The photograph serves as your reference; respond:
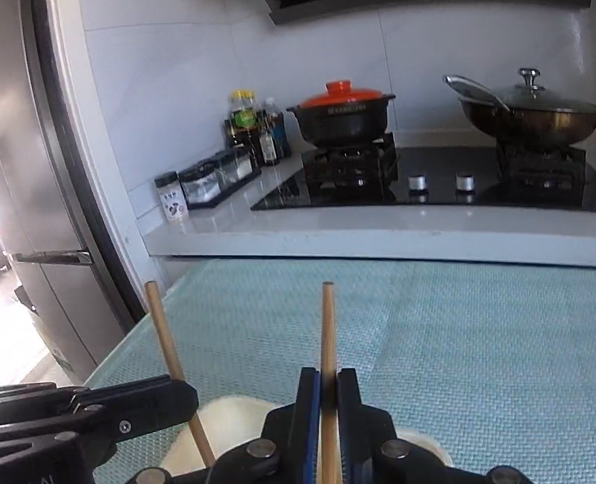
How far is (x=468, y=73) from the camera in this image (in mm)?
838

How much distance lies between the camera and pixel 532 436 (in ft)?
0.774

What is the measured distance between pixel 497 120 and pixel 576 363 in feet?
1.496

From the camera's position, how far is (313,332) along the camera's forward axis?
444 millimetres

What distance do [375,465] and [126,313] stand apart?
89.6cm

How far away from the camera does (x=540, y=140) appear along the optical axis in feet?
1.748

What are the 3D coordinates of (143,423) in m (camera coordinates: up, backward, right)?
(-0.069, -0.119, -0.063)

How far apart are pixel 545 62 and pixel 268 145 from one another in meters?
0.849

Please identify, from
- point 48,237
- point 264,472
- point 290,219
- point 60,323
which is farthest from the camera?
point 60,323

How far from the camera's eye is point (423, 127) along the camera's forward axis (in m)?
0.967

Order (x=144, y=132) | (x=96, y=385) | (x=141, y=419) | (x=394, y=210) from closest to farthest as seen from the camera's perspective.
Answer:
(x=141, y=419), (x=96, y=385), (x=394, y=210), (x=144, y=132)

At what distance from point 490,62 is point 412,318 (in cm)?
80.1

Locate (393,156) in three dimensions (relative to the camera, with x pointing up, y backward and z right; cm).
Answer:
(21.1, -83.5, 22.8)

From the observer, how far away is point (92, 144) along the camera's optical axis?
63.3 cm

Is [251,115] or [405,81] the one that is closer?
[405,81]

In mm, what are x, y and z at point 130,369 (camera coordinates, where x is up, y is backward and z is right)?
(-176, -453, -246)

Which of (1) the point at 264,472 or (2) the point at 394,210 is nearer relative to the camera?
(1) the point at 264,472

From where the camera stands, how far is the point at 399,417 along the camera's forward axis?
302 mm

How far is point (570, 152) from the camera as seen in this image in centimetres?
55.0

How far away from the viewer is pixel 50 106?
589mm

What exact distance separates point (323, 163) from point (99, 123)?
0.504m

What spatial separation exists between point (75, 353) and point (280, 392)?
4.461 feet

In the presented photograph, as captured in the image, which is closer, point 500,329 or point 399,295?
point 500,329
